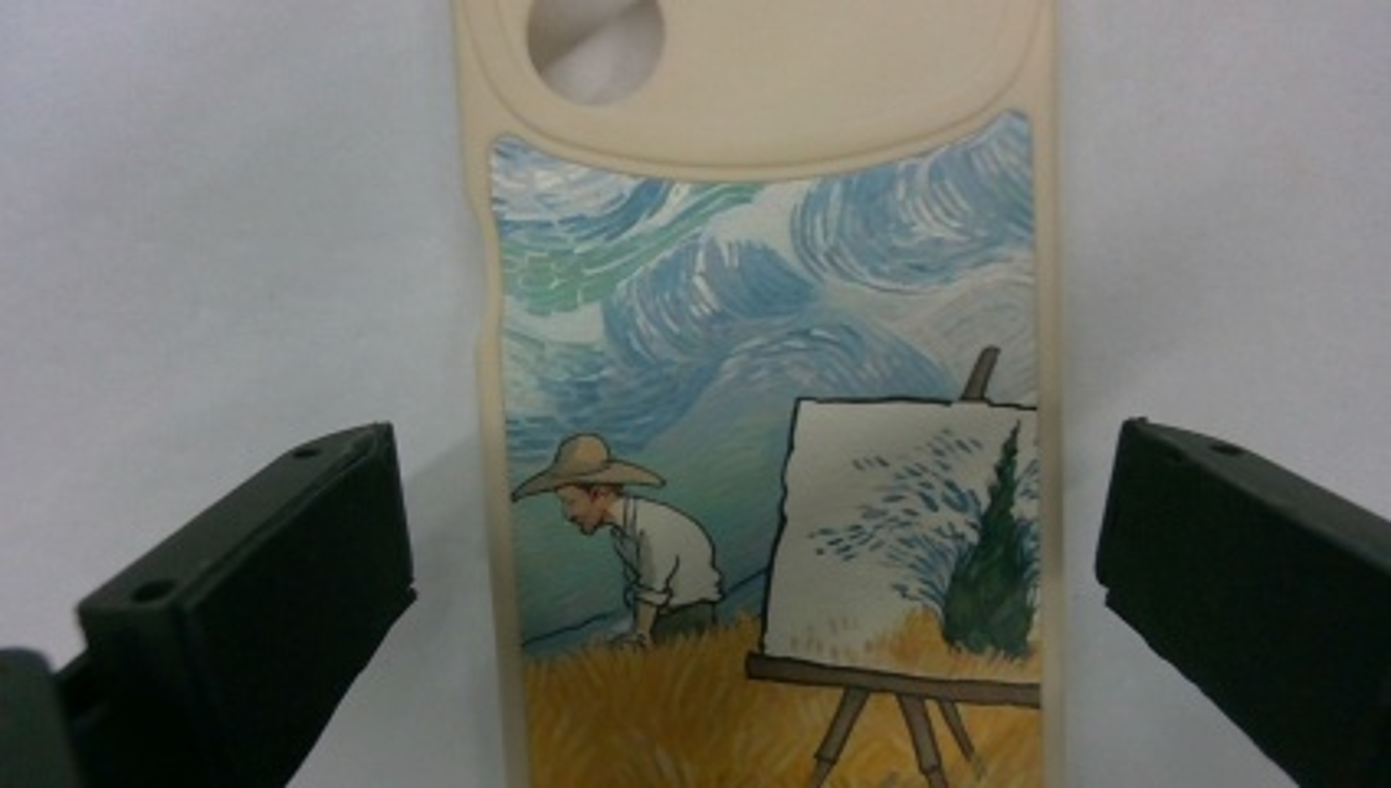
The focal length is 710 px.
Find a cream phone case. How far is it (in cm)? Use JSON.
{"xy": [769, 349], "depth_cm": 10.3}
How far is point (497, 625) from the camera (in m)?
0.105
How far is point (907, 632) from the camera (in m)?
0.103
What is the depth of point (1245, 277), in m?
0.109
